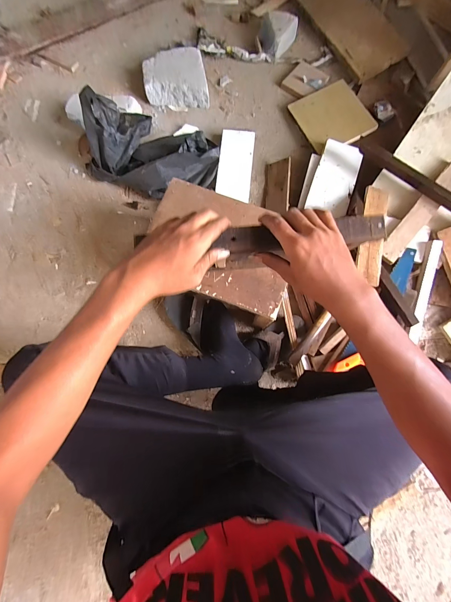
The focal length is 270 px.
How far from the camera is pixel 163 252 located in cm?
29.9

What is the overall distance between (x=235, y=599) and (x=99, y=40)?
1467 mm

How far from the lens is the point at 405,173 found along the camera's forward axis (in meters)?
0.73

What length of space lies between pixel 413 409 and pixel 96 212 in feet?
2.93

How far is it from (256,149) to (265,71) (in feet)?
1.02

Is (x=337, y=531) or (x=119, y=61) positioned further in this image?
(x=119, y=61)

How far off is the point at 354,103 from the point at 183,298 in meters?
0.80

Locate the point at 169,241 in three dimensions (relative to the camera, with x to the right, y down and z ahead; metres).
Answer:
(-0.063, -0.066, 0.303)

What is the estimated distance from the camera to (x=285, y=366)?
769mm

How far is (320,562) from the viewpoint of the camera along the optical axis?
0.859 ft

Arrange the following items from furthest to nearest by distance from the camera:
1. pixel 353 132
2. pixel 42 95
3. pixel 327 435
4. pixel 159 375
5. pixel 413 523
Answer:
pixel 42 95 > pixel 353 132 > pixel 413 523 > pixel 159 375 > pixel 327 435

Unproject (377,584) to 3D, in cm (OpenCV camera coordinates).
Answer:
(13.0, 24.3, 23.1)

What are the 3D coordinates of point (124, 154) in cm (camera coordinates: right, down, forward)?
(-29.1, -42.0, 77.7)

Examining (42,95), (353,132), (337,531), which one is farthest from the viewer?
(42,95)

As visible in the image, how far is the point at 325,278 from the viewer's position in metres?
0.31

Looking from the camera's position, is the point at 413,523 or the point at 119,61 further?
the point at 119,61

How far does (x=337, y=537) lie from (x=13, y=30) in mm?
1654

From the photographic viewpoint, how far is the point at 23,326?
0.77 meters

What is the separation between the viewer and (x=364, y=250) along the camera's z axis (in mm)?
693

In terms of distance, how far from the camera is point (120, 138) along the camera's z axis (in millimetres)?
745

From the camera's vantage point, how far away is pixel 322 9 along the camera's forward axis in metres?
0.95

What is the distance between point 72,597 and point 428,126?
1.52m

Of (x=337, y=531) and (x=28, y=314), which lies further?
(x=28, y=314)
